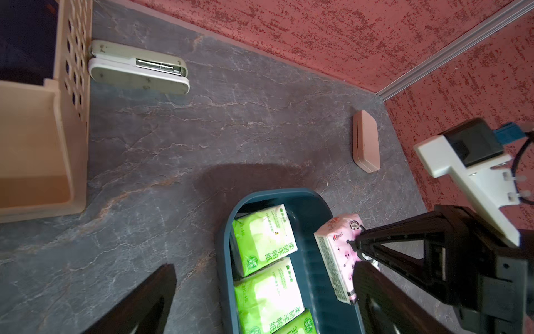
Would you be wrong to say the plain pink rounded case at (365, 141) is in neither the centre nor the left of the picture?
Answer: No.
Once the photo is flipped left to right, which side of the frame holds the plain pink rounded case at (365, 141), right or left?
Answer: Left.
